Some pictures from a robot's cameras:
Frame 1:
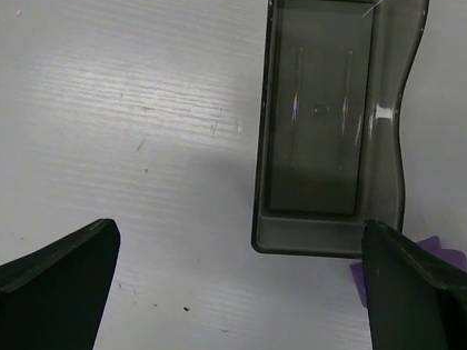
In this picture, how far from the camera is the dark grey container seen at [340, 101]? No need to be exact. approx. 28 centimeters
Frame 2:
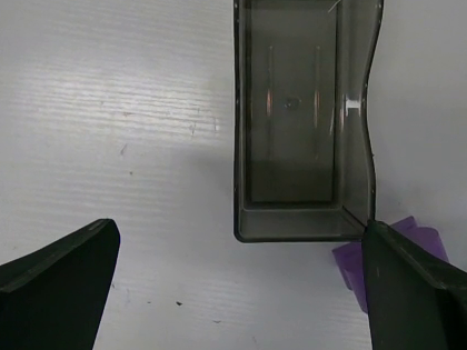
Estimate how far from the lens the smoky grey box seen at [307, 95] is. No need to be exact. approx. 30 centimeters
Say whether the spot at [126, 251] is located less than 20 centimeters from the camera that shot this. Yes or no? no
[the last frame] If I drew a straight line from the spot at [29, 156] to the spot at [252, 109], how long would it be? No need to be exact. approx. 16 centimeters
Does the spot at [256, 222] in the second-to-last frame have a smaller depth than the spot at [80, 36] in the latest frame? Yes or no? yes
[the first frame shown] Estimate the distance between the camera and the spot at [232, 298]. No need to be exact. approx. 30 centimeters
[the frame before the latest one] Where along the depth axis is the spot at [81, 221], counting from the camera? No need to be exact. approx. 30 centimeters
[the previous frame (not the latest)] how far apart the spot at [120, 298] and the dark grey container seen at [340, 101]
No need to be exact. approx. 20 centimeters
